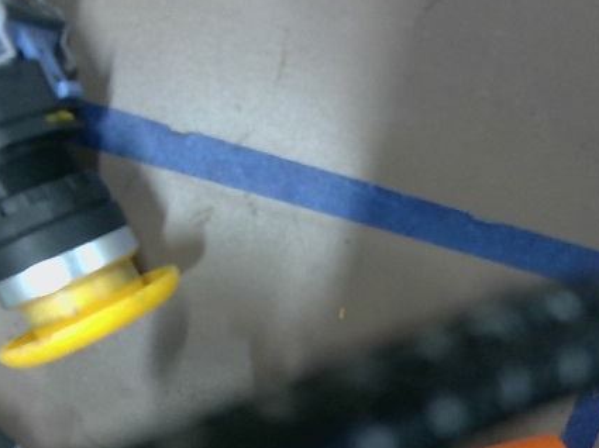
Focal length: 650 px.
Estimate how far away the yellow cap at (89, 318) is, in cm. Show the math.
Actual size ≈ 1.3 cm
Edge pixels: (73, 281), (99, 339)
Size in pixels = √((99 − 73)² + (339 − 281)²) = 64 px
Distance = focal length × actual size ÷ size in pixels = 650 × 1.3 ÷ 64 = 13.2 cm
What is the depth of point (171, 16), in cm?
14.2
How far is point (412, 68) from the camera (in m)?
0.148
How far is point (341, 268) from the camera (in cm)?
16.0
